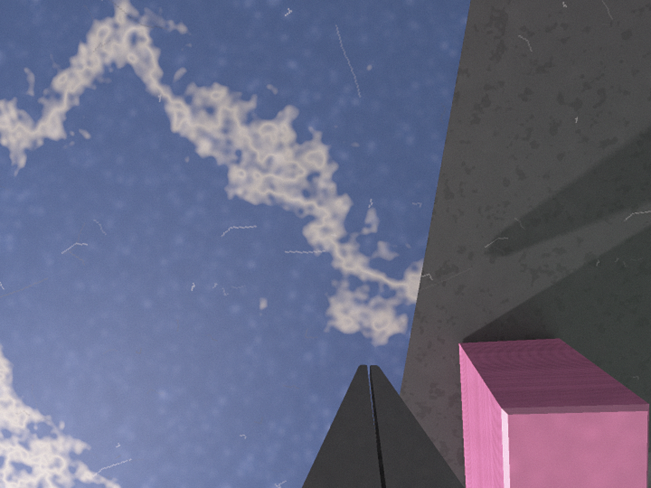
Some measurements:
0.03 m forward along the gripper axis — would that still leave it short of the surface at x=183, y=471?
no
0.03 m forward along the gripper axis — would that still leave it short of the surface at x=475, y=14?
yes
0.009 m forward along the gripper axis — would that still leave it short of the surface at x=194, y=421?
yes
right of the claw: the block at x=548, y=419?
yes
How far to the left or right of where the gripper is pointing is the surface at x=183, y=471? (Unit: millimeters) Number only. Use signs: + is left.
+72
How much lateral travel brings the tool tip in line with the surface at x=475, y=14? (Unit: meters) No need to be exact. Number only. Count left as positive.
-0.03
